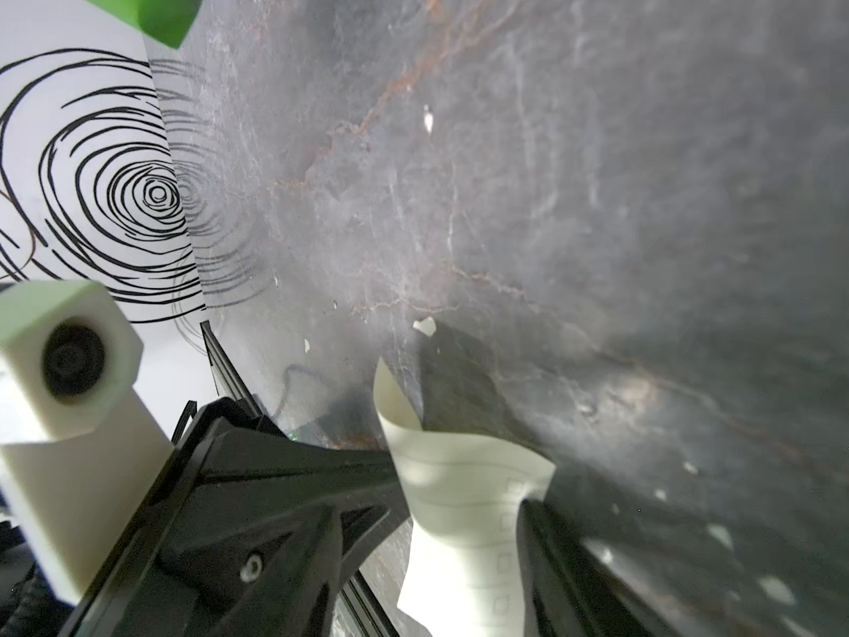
Q1. is the gripper right of the white receipt at [468, 476]
A1. no

Q2. What's the forward offset of the white receipt at [468, 476] from the fingertips along the tool axis?
A2. 1.0cm

Q3. wrist view, how much up or down to line the jaws with the white receipt at [468, 476]?
A3. up by 0.4cm

